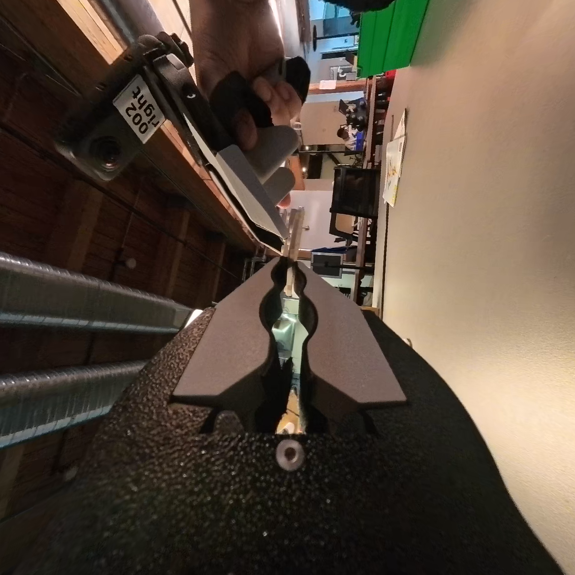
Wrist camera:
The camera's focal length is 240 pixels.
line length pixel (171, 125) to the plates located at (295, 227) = 4.3 meters
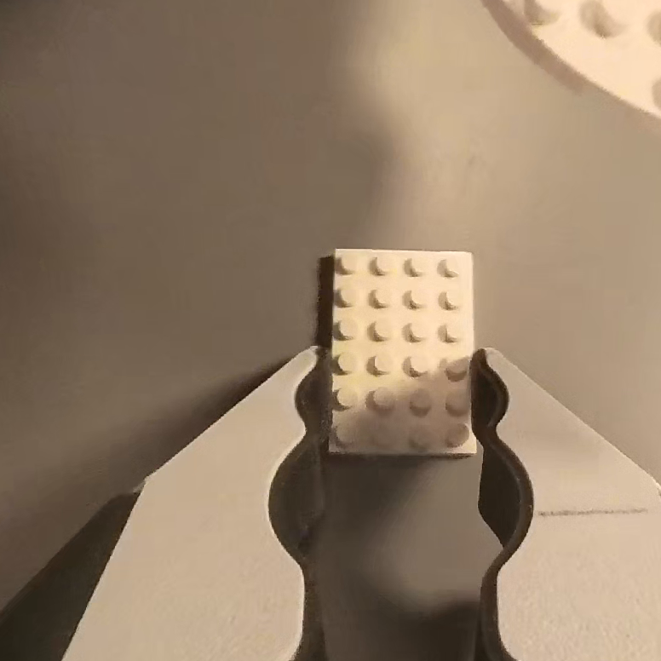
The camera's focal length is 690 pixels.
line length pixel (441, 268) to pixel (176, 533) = 0.1 meters
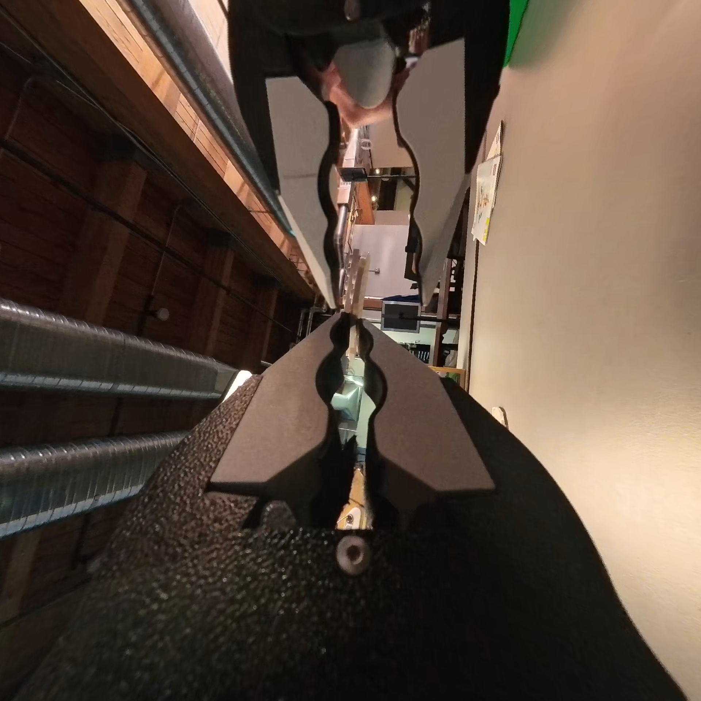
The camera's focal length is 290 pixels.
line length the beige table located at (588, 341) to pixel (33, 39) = 3.0 meters
